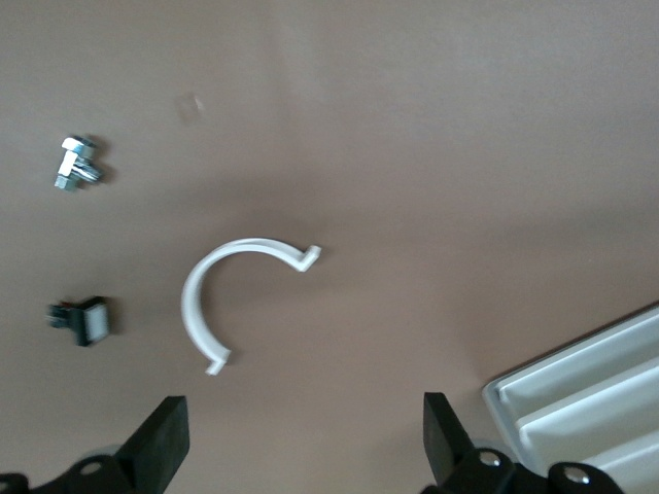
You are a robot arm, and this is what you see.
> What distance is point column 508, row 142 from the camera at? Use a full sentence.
The distance between the lens and point column 508, row 142 is 0.402 metres.
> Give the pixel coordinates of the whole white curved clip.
column 193, row 295
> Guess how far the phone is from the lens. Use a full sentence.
I don't see a phone.
